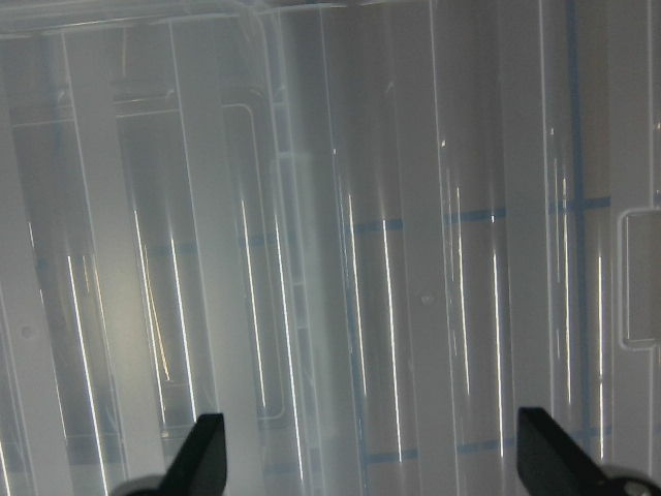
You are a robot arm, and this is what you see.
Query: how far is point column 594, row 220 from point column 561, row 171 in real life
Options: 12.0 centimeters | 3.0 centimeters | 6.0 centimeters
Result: 6.0 centimeters
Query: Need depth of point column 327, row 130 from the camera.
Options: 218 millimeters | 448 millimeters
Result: 448 millimeters
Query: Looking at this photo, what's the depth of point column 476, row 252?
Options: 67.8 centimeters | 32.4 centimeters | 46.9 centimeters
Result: 46.9 centimeters
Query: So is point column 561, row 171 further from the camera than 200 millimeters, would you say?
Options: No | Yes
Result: Yes
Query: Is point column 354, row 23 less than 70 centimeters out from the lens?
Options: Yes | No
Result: Yes
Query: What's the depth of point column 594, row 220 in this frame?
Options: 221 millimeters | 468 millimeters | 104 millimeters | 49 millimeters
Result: 468 millimeters
